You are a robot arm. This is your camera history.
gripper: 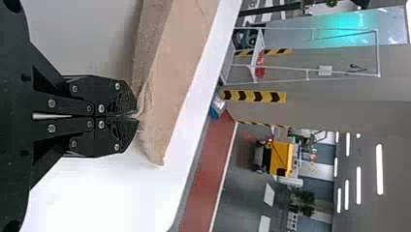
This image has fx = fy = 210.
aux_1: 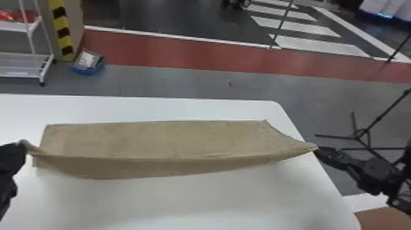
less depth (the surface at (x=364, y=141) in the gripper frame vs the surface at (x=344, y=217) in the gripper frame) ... the surface at (x=364, y=141) in the gripper frame
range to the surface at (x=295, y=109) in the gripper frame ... 2.38 m
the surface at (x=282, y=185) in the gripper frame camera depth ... 9.66 m
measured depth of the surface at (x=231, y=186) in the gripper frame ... 3.48 m
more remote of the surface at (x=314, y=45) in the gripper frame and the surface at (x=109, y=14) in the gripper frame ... the surface at (x=314, y=45) in the gripper frame
